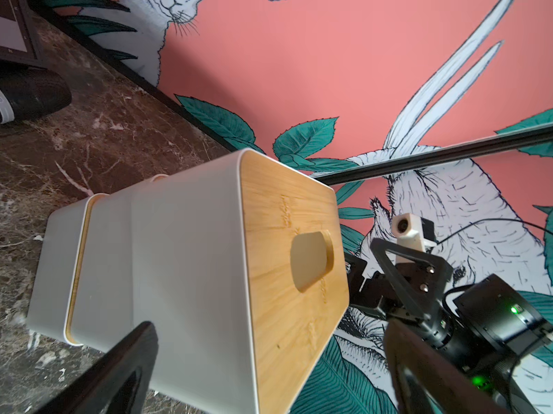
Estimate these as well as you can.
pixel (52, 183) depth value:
26.7 centimeters
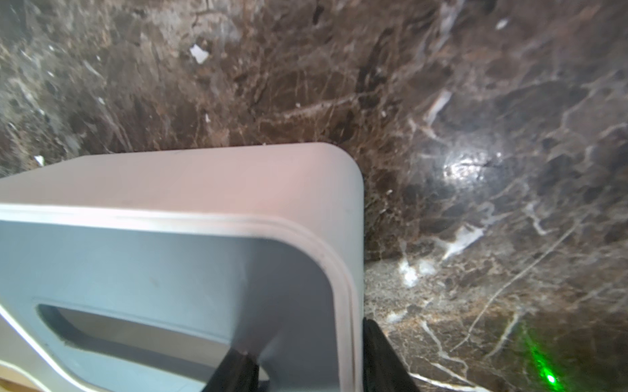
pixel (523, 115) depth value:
7.9 centimeters
